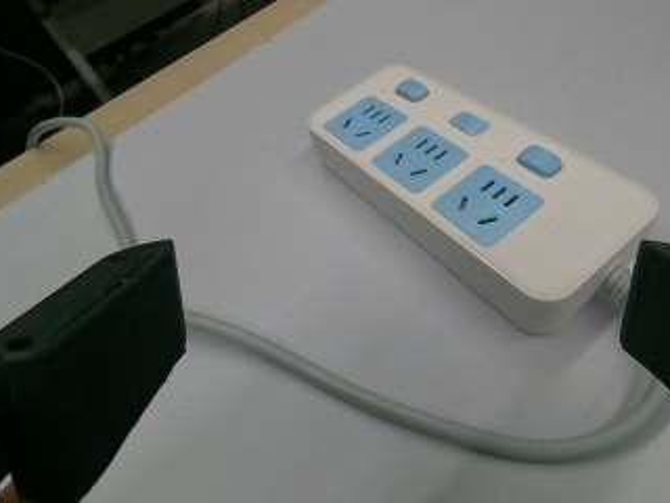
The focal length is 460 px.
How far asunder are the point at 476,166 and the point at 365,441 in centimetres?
12.5

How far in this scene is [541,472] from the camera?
5.88 inches

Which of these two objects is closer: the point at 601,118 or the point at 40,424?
the point at 40,424

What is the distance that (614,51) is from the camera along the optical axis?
26.1 centimetres

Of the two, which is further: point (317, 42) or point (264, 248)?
point (317, 42)

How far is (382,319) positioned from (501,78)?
17.3cm

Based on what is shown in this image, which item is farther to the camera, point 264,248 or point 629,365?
point 264,248

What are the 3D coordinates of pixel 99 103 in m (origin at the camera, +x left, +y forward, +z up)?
(0.769, 1.545, 0.485)

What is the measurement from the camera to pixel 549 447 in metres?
0.15

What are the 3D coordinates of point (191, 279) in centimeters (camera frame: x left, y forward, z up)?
(7.4, 24.2, -1.5)

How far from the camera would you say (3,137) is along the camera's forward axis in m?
1.29

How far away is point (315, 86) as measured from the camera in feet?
1.04

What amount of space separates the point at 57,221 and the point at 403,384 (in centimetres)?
24.2

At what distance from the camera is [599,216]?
169mm

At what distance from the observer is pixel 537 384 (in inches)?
6.58

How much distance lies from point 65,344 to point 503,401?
0.15 meters

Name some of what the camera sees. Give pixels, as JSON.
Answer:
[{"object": "grey cord", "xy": [365, 403]}]

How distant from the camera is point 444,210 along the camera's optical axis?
189mm
